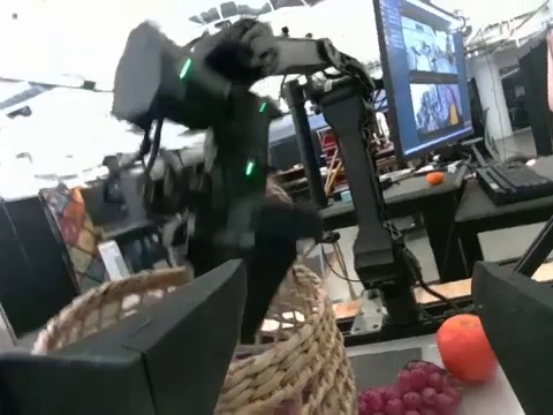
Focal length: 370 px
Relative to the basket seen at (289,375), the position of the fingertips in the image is higher.
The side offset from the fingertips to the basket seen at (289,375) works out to 1.4 inches to the left.
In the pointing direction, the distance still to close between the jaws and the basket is 3.8 inches.
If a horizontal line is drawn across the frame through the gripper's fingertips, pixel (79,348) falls below it.
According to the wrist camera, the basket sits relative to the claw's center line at 5.1 inches down.
